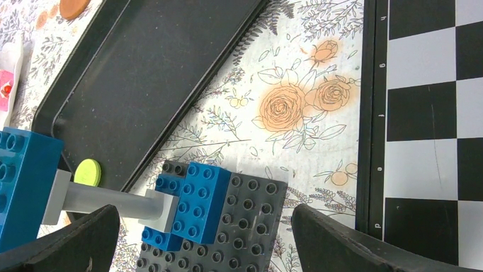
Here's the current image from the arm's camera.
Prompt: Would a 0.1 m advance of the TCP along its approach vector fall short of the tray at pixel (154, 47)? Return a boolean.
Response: True

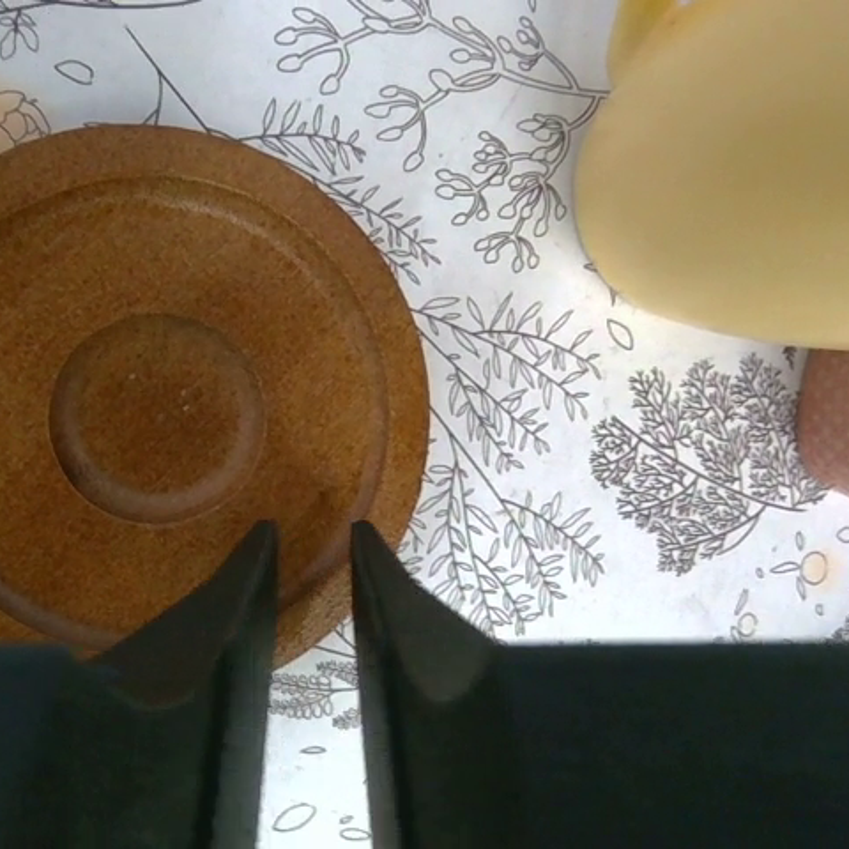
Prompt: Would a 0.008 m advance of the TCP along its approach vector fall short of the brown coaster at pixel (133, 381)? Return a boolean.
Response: True

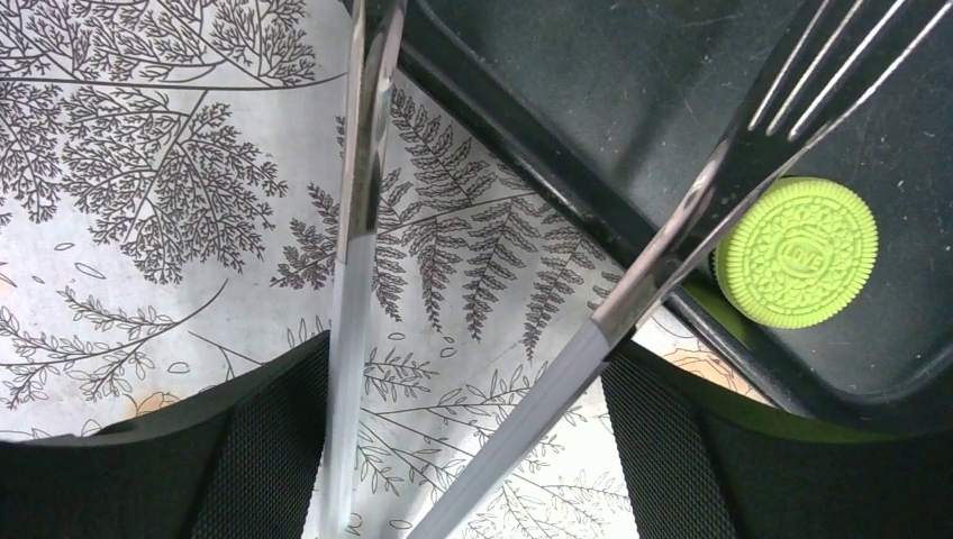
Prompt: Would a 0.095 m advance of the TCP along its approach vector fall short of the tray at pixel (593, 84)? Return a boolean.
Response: False

